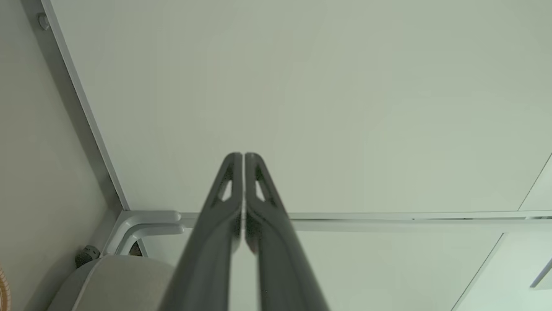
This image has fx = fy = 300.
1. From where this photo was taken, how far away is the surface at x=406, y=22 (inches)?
23.6
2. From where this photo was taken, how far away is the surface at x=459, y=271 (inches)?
43.0
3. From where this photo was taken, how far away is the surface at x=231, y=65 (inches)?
24.9
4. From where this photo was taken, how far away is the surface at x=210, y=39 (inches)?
23.5
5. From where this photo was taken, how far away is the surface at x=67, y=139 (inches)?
27.3
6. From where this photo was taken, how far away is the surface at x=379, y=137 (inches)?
30.2
